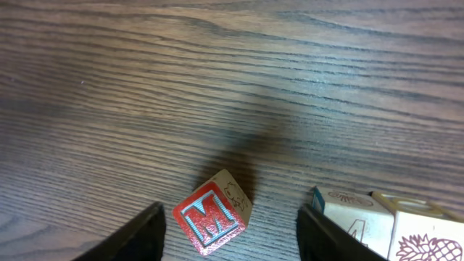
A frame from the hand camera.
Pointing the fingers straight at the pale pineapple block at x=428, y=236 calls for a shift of 86 millimetres to the right and 13 millimetres down.
